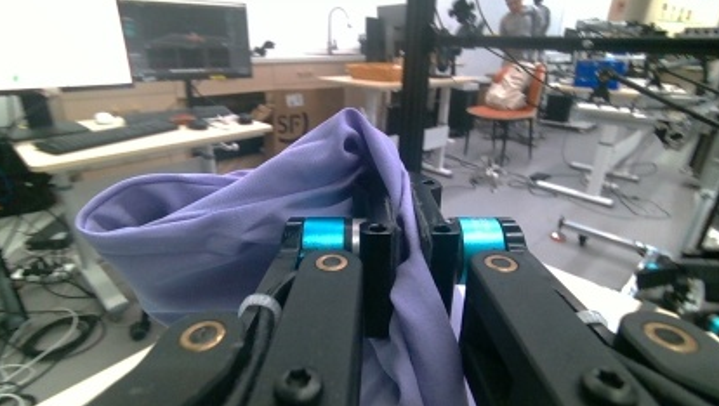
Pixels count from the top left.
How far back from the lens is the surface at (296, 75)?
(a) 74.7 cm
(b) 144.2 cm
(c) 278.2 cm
c

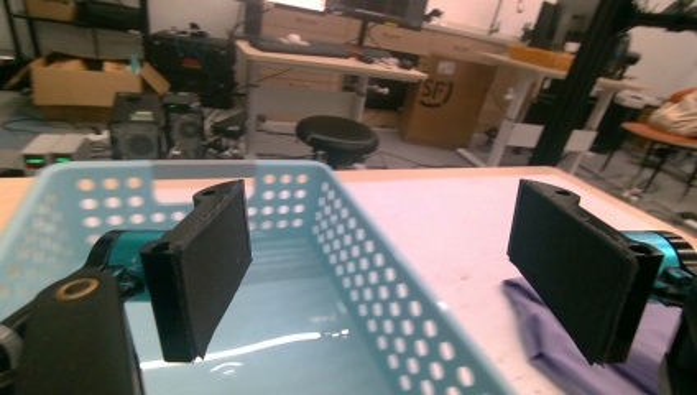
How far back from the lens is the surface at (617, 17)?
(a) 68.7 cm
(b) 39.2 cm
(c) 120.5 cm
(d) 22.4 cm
c

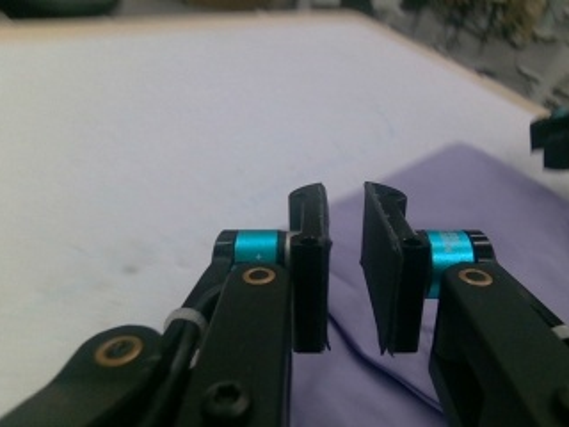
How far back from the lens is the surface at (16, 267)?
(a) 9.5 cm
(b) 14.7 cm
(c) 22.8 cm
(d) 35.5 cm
b

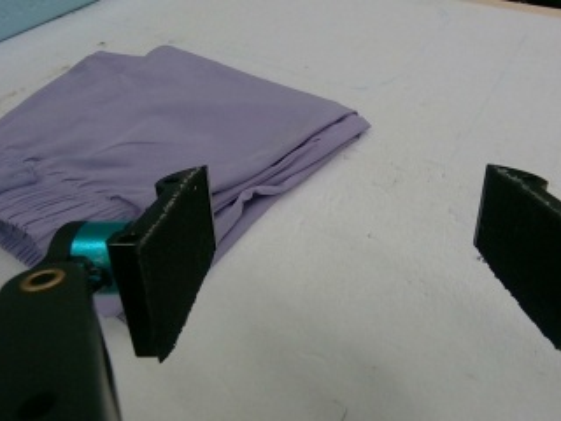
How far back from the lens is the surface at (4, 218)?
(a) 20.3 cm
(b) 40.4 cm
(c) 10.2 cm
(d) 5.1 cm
a

